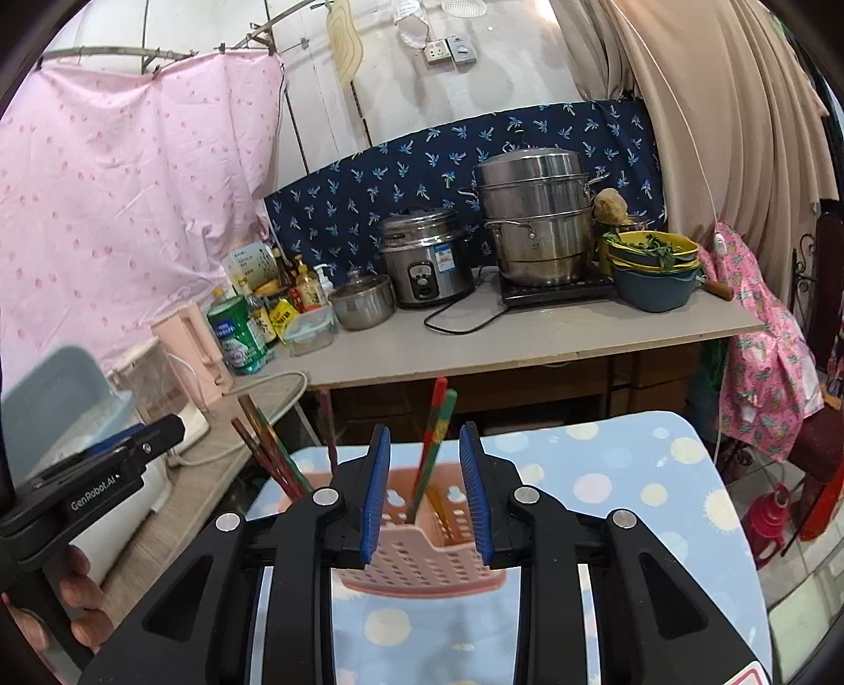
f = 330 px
**Question:** Give me the width of the small pot located at x=364, y=303, please. Measure in metres. A rough figure will do. Just the number.
**Answer:** 0.17

**Question:** Which one is more in the foreground, the small pot located at x=364, y=303 or the pink perforated utensil holder located at x=417, y=562?
**Answer:** pink perforated utensil holder

